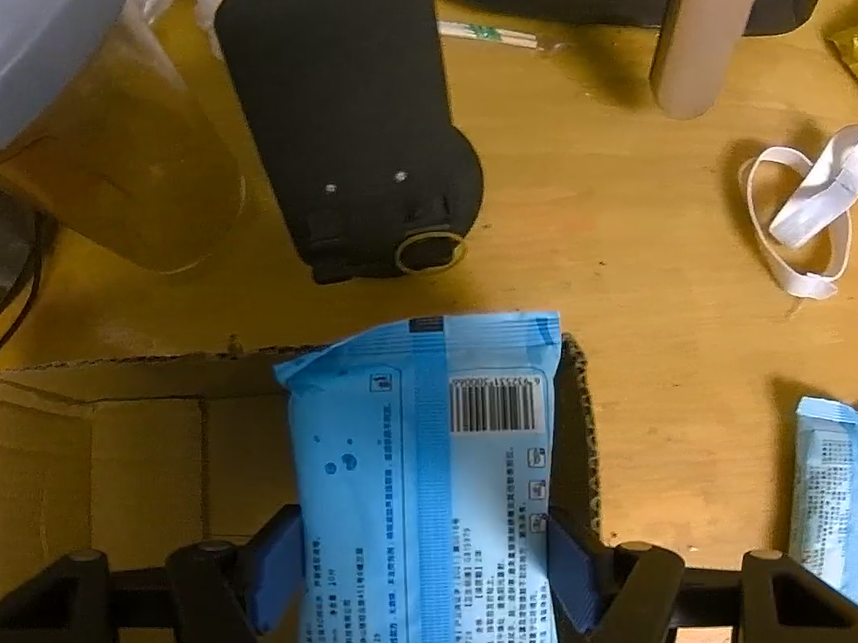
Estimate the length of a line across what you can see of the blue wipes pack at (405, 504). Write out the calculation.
Actual size ~ 5.7 cm
Edges: (299, 504), (548, 505)
Apparent size = sqrt((548 - 299)**2 + (505 - 504)**2) = 249 px
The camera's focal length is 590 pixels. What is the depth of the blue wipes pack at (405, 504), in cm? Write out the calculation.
Depth = focal length * actual size / apparent size = 590 * 5.7 / 249 = 13.5 cm
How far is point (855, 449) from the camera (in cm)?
21.2
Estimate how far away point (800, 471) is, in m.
0.223
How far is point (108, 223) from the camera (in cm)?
20.3
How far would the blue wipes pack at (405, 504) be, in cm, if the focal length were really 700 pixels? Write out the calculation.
Depth = focal length * actual size / apparent size = 700 * 5.7 / 249 = 16.0 cm
